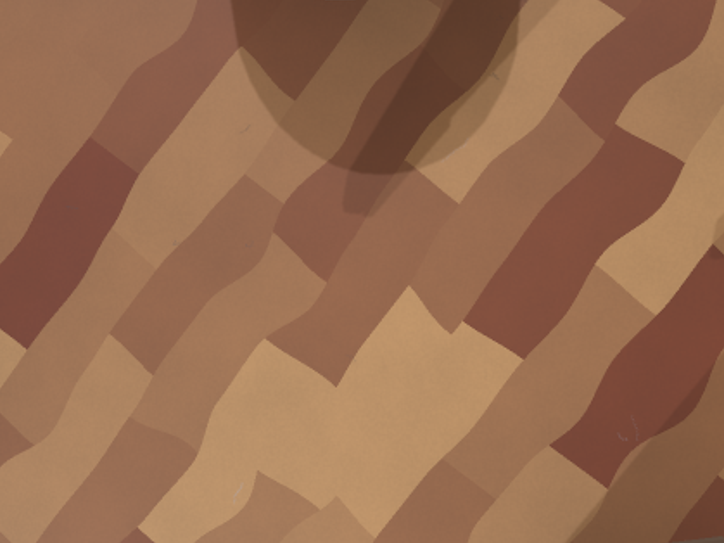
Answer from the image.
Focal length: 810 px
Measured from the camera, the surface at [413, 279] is 20.5 centimeters away.
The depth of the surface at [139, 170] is 20.9 centimeters.
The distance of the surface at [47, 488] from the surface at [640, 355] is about 15.4 centimeters.
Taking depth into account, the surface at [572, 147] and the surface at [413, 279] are 4.9 centimeters apart.
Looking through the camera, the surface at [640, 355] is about 20.3 centimeters away.
